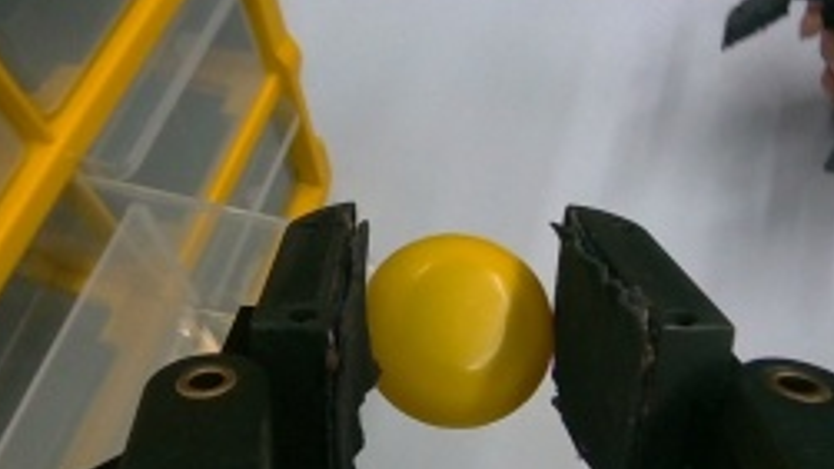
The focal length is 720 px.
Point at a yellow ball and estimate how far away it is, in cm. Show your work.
Pixel: (456, 301)
Edges: (460, 237), (460, 427)
Apparent span = 427 - 237 = 190 px
Real span ≈ 2.4 cm
Distance = focal length * real span / apparent span = 720 * 2.4 / 190 = 9.1 cm
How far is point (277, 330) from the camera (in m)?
0.072
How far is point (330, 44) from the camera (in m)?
0.523
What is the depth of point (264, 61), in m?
0.341
